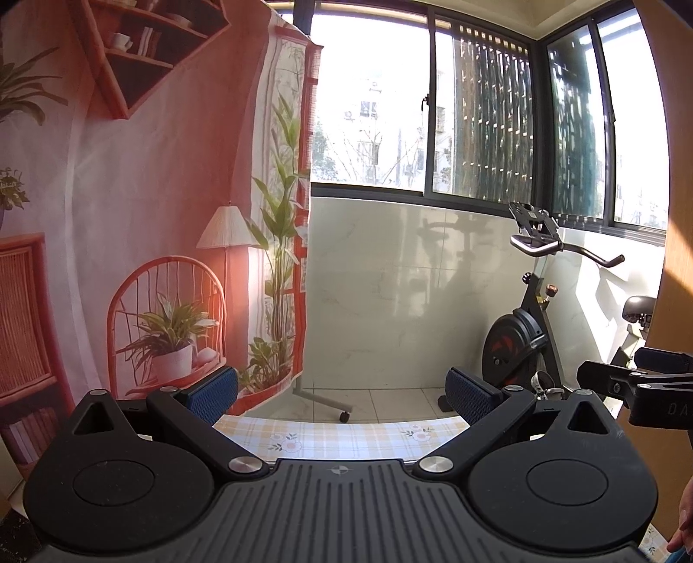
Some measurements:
- Between the worktop at column 346, row 435 and the spot at column 574, row 205, which is further from where the shot was taken?
- the spot at column 574, row 205
- depth of the spot at column 375, row 428
- about 2.1 feet
- the camera and the spot at column 515, row 319 less than 3 feet apart? Reply YES or NO.
- NO
- What depth does the camera see the spot at column 442, row 218 at?
- about 5.0 feet
- Could you estimate how far the spot at column 448, row 158 is from the camera?
- about 5.3 feet
